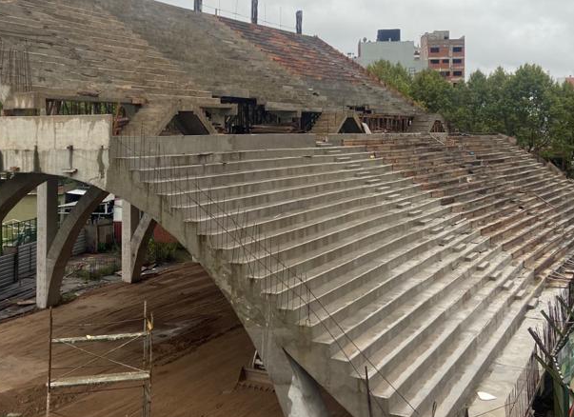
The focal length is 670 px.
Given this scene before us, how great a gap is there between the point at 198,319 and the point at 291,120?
10.2 m

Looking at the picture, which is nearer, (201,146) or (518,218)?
(201,146)

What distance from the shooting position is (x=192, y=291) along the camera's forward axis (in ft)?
82.1

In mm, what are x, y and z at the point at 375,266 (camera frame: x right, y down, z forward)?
(1888, 1215, 14514)

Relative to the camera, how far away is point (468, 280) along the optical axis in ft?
54.5

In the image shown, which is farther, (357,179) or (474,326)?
(357,179)

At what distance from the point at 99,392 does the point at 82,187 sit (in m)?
31.9

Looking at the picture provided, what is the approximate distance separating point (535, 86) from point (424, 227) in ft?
127

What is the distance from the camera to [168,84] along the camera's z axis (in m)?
20.2

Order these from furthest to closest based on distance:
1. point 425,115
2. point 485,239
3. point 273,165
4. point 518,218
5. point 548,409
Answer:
point 425,115 → point 518,218 → point 485,239 → point 273,165 → point 548,409

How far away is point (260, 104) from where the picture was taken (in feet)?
80.9

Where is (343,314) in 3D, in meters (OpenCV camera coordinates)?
(0.98, 1.85, 11.95)

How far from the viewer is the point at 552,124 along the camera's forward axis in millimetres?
52683

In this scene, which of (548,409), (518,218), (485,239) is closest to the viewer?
(548,409)

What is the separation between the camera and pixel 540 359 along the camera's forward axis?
1206 centimetres

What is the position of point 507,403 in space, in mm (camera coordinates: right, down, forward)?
(3571, 3133, 11254)

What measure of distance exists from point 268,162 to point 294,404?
23.6 ft

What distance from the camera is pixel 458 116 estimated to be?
5426 centimetres

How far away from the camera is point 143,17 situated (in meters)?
27.3

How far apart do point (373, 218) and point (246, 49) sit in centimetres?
1781

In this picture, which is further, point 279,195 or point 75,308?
point 75,308

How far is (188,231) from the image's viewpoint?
11637mm

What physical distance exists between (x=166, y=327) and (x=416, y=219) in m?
8.25
